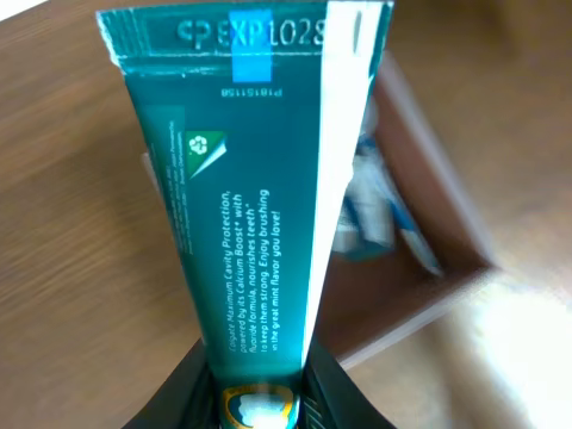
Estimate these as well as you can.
In terms of distance from the camera, does pixel (201, 171) exceed pixel (35, 356)? Answer yes or no.
=> No.
please estimate depth for pixel (296, 365)
In mm, please.
=> Pixel (296, 365) sits about 70mm away.
Is pixel (565, 144) nearer the camera than pixel (367, 191), or is it the reverse?
=> Closer: pixel (367, 191)
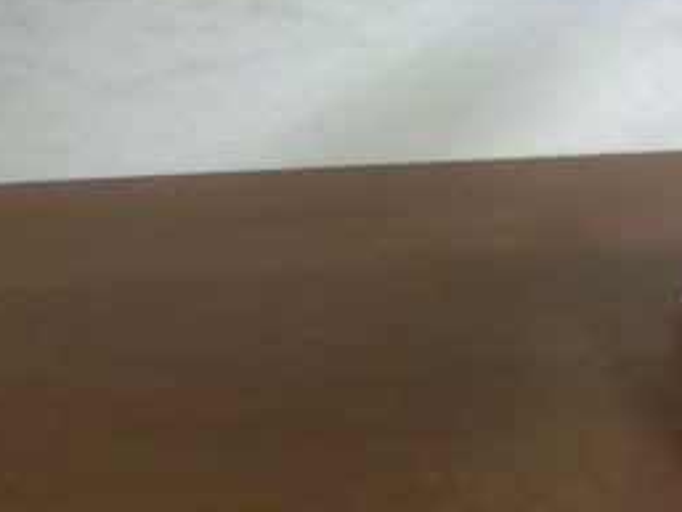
please estimate depth for pixel (306, 194)
In mm, please.
=> Pixel (306, 194) sits about 604mm away.
Is pixel (370, 17) nearer the camera than pixel (553, 285), or is it the reverse?
=> Closer: pixel (553, 285)
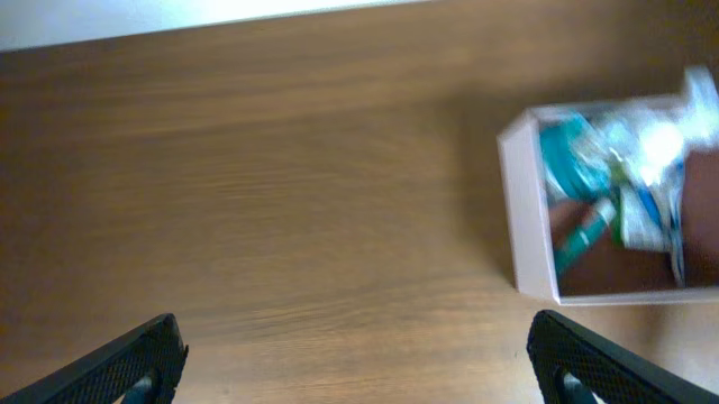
please estimate depth for pixel (664, 40)
In mm, please.
=> Pixel (664, 40) sits about 476mm away.
